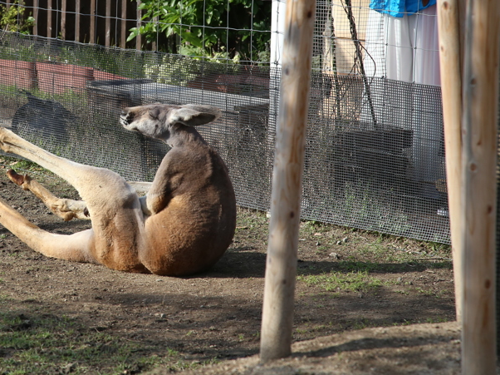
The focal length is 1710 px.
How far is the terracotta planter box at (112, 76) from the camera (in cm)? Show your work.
Endpoints: (93, 71), (127, 78)
Actual size ≈ 27.3 cm
Apparent size = √((127 - 93)² + (78 - 71)²) = 35 px
Depth = focal length · actual size / apparent size = 1710 · 27.3 / 35 = 1333.8 cm
